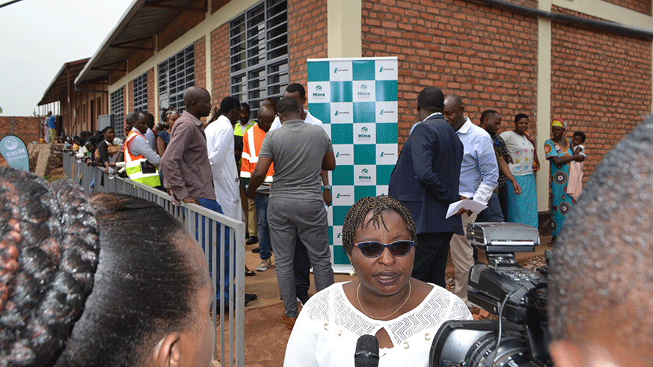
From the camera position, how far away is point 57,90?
2788 centimetres

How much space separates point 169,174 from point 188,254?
3114 mm

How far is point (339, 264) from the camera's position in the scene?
5.21 m

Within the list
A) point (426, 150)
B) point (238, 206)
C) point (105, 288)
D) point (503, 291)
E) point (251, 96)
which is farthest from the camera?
point (251, 96)

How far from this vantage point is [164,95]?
468 inches

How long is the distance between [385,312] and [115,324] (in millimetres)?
1355

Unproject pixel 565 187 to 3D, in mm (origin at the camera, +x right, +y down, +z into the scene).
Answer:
(3518, 66, 6730)

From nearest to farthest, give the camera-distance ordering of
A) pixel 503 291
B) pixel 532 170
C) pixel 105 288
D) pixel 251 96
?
pixel 105 288
pixel 503 291
pixel 532 170
pixel 251 96

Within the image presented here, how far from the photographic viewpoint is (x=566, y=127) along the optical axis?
811 cm

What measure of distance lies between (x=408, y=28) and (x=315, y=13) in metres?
1.21

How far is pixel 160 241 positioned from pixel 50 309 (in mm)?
212

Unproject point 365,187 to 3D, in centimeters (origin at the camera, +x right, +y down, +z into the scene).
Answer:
(43, 5, 509)

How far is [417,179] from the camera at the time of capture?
3.49 metres

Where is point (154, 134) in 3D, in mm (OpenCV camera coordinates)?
(-2943, -844, 7809)

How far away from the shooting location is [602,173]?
1.34 feet

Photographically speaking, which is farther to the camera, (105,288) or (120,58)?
(120,58)

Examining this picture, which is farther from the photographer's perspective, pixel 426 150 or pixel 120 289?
pixel 426 150

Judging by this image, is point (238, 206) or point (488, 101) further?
point (488, 101)

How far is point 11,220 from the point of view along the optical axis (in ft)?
1.86

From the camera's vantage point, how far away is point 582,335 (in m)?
0.41

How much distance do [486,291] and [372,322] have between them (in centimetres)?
74

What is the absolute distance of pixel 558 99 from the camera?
791cm

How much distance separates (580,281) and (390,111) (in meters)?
4.72
